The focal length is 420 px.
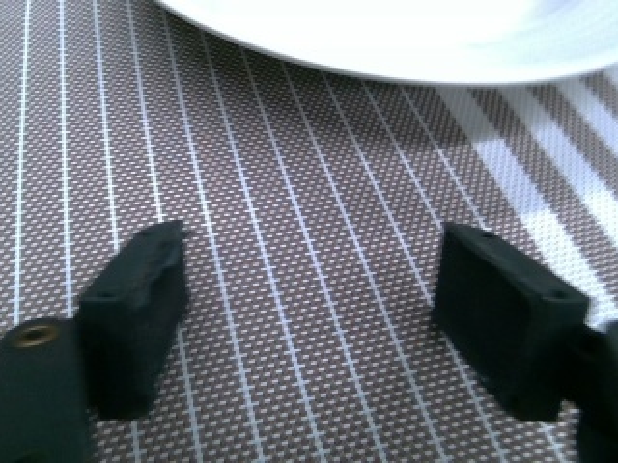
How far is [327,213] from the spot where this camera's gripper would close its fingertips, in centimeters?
1.5

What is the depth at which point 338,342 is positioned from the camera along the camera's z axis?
0.103 metres

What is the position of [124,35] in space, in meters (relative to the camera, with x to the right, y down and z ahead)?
(-0.070, -0.074, 0.153)

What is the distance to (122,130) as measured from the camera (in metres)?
0.130

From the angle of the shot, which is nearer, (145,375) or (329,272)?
(145,375)

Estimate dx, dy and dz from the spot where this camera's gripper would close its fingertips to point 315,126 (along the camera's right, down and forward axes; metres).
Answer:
(0.001, -0.042, 0.024)

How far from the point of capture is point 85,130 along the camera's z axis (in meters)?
0.128

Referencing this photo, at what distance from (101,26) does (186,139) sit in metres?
0.069

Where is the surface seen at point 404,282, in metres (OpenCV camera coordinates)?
(0.025, 0.014, 0.113)

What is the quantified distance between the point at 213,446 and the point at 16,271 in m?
0.068

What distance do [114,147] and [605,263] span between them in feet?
0.483

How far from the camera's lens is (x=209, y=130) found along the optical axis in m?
0.133

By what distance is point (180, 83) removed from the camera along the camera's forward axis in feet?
0.468

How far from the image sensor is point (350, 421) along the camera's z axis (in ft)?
0.310

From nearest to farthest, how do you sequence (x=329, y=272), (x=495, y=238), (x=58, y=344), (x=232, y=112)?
(x=58, y=344)
(x=495, y=238)
(x=329, y=272)
(x=232, y=112)

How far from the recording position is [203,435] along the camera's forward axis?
0.089 metres

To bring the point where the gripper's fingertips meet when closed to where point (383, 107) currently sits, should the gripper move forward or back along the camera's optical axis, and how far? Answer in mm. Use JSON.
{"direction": "forward", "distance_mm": 32}

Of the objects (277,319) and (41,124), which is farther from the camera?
(41,124)

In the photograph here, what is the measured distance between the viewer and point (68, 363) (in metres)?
0.052

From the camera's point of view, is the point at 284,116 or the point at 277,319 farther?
the point at 284,116

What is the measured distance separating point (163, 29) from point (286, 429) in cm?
14.6

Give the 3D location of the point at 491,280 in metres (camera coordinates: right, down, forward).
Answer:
(0.032, 0.009, 0.076)

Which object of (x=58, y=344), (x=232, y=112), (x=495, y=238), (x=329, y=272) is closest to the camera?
(x=58, y=344)

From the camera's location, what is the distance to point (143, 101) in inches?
5.39

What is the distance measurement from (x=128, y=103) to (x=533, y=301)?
12.9 centimetres

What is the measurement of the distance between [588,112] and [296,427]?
0.146 meters

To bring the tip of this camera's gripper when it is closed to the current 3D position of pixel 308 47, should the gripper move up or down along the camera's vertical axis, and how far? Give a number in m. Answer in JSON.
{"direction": "up", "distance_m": 0.053}
